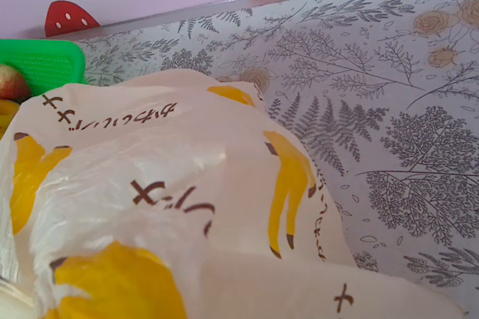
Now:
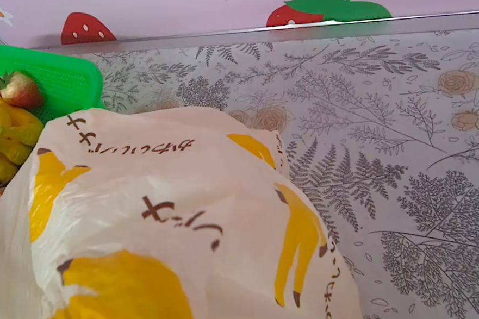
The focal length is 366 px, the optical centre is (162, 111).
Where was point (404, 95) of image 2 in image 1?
[381, 41]
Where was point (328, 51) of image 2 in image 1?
[306, 9]
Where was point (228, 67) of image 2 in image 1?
[210, 37]
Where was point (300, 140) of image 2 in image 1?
[283, 97]
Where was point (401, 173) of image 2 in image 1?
[383, 115]
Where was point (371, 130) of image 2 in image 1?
[351, 78]
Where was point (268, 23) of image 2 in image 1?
out of view
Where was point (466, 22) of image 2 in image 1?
out of view
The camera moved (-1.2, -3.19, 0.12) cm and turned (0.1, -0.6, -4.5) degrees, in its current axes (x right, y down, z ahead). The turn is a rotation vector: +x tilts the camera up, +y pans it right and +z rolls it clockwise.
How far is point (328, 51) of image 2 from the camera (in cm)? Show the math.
In image 1: (306, 9)
Lens distortion: small, but non-square pixels can throw off triangulation
Estimated depth ≈ 42.9 cm
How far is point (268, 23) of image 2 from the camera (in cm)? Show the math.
In image 1: out of view, so can't triangulate
Estimated depth ≈ 51.1 cm
